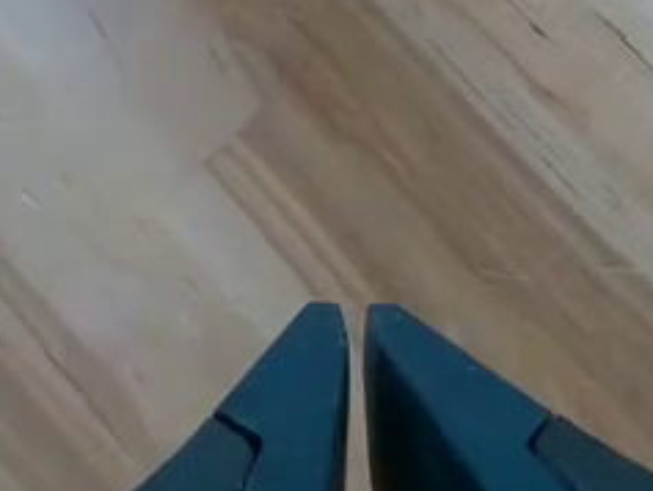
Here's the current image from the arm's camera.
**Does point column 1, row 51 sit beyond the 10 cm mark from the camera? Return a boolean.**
True

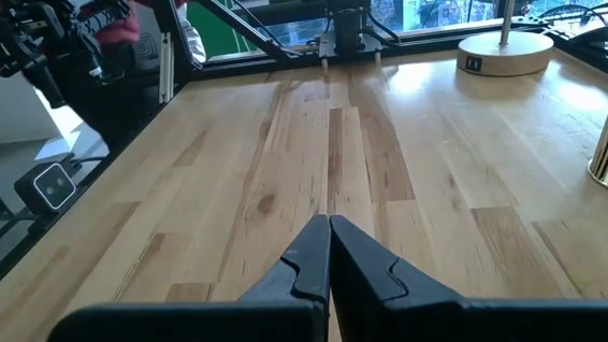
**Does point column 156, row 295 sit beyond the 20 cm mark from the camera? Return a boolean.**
True

